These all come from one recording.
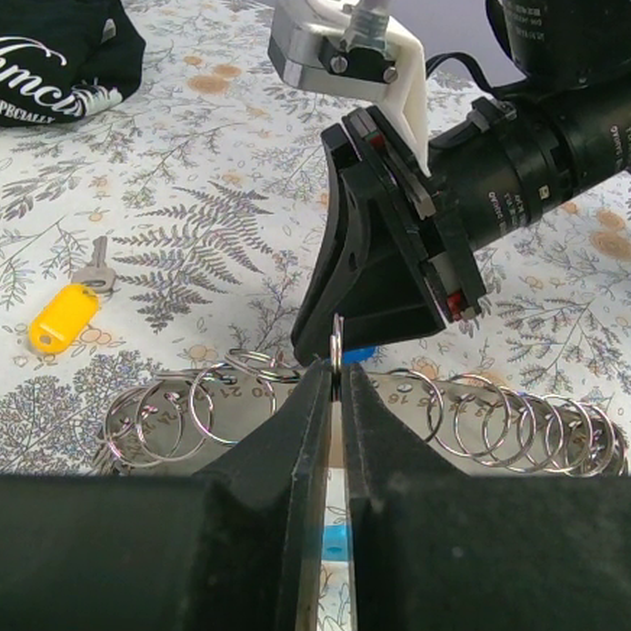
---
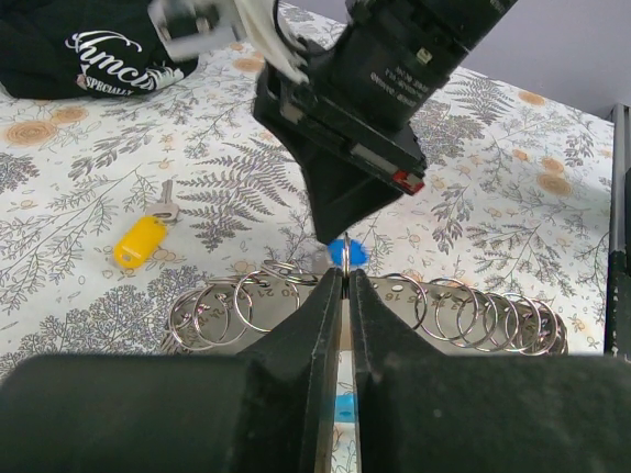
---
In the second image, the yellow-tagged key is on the left.
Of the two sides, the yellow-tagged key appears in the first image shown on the left.
